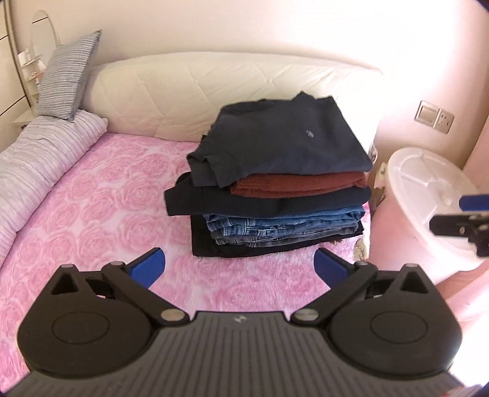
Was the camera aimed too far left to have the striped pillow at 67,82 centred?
No.
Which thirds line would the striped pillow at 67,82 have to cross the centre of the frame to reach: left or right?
Right.
